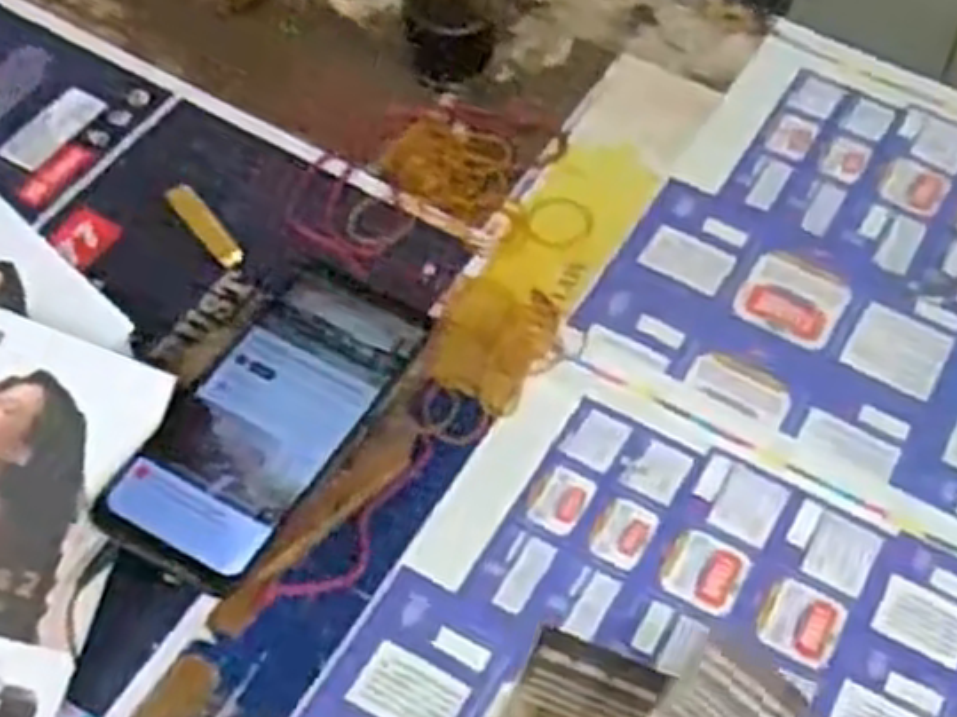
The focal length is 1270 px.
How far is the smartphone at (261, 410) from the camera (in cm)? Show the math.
Opposite edges: (365, 291), (149, 559)
True span across the view ≈ 15.2 cm
Span in pixels = √((365 − 149)² + (559 − 291)²) = 344 px
Depth = focal length × true span / span in pixels = 1270 × 15.2 / 344 = 56.1 cm
